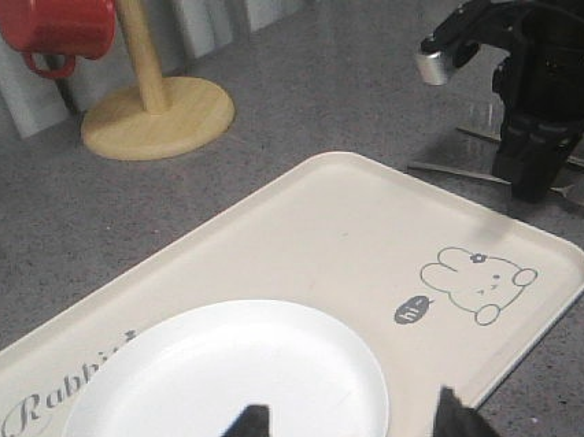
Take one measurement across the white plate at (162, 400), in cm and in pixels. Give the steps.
Real span: about 18.0 cm
Edge pixels: (72, 408), (384, 435)
Span in pixels = sqrt((384 - 72)^2 + (435 - 408)^2) = 313 px
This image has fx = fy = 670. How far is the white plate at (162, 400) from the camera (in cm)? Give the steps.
Distance from the camera = focal length * real span / span in pixels = 670 * 18.0 / 313 = 38.5 cm
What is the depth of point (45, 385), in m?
0.431
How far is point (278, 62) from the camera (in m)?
0.766
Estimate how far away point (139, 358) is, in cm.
42.4
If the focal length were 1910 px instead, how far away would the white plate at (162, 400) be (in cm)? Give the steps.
Distance from the camera = focal length * real span / span in pixels = 1910 * 18.0 / 313 = 109.8 cm
